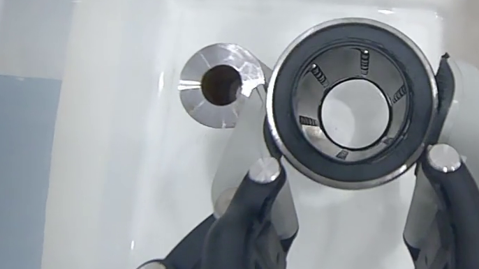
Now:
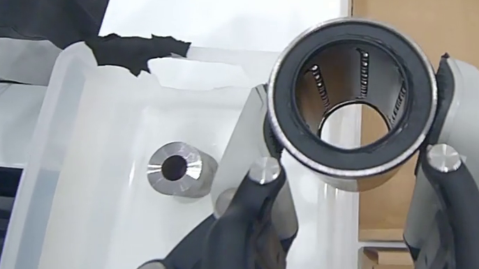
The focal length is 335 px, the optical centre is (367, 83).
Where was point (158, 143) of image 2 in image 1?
[194, 47]
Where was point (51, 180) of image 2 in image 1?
[15, 106]
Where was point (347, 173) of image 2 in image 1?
moved
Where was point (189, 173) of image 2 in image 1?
[248, 95]
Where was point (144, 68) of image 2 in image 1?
out of view
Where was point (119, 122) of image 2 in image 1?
[135, 14]
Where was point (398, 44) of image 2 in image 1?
moved
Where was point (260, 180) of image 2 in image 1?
on the gripper
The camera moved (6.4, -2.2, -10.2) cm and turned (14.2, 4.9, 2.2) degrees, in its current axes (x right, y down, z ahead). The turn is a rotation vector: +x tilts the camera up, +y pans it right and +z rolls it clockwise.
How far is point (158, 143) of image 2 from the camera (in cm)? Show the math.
Match in image 1: (194, 47)
Lens distortion: small
Corrected for the turn = (194, 47) rotated by (-14.2, -4.9, -2.2) degrees = (155, 138)
Disparity in y = 138 − 143 = -5 px, too small to triangulate
Depth ≈ 29.0 cm
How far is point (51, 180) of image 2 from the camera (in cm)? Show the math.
Match in image 1: (15, 106)
Lens distortion: too large to triangulate
Depth ≈ 19.4 cm
